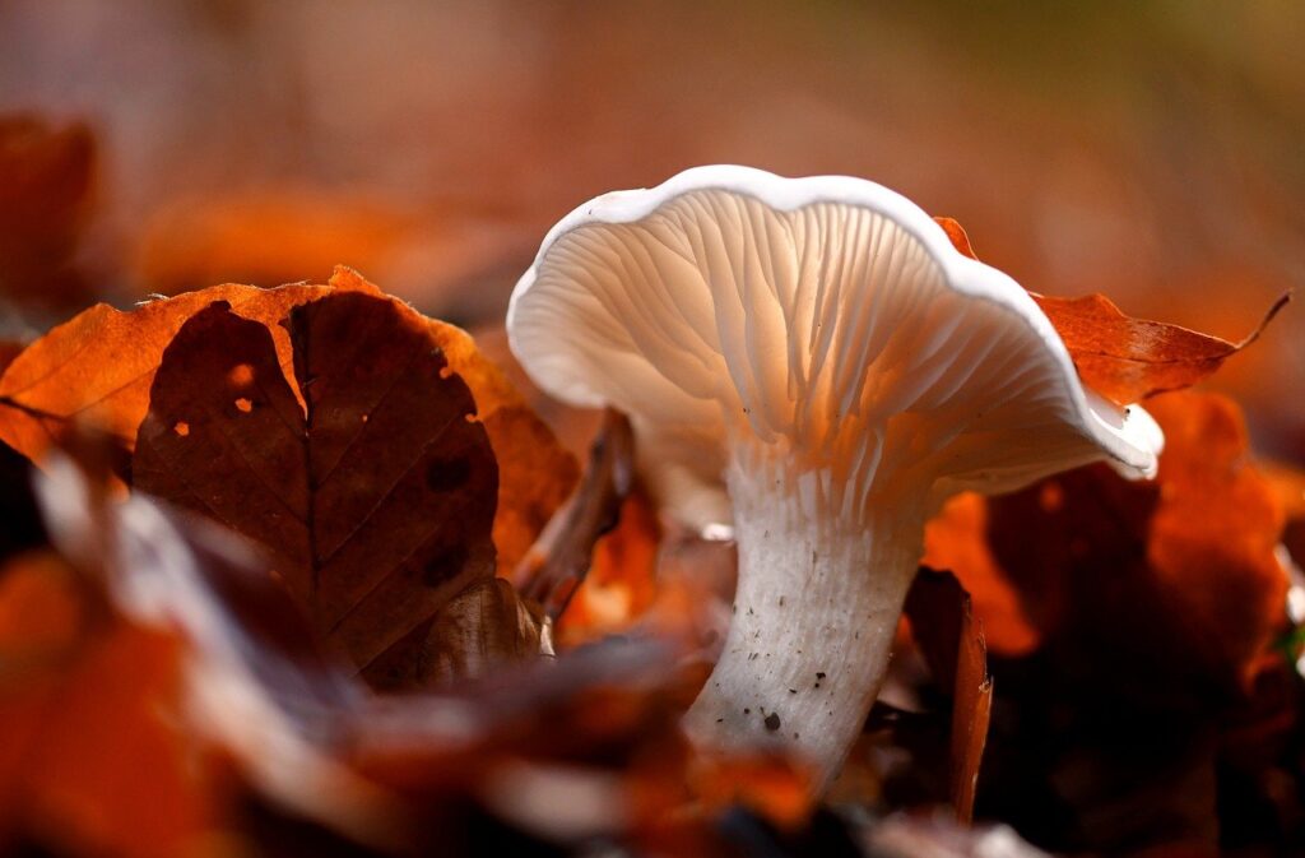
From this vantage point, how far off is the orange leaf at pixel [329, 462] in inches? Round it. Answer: 6 inches.
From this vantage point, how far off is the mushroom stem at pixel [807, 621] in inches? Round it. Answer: 6 inches.
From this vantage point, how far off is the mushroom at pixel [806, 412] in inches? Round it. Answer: 6 inches.
